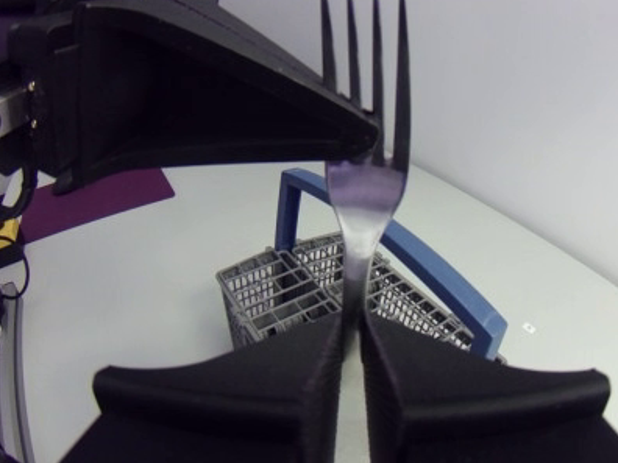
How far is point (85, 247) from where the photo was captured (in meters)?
0.517

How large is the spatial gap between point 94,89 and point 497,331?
0.187 meters

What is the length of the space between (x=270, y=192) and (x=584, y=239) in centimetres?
63.4

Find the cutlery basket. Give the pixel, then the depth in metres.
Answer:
(270, 295), 0.286 metres

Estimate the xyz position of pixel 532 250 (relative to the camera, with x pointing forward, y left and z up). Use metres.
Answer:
(0.567, -0.415, -0.037)

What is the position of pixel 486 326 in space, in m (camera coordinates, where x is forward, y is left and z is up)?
(0.152, -0.085, -0.047)

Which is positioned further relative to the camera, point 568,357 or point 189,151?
point 568,357

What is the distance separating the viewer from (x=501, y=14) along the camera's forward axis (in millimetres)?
538

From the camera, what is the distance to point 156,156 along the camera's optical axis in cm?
9.7

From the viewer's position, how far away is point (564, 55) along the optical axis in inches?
18.28

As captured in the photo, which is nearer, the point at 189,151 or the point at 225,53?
the point at 225,53

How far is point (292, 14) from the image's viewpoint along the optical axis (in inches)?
44.01

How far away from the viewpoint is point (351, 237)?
0.328 ft

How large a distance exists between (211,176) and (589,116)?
768 millimetres

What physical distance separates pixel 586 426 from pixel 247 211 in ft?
2.040

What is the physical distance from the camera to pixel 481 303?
16.3cm

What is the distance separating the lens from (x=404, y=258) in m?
0.191
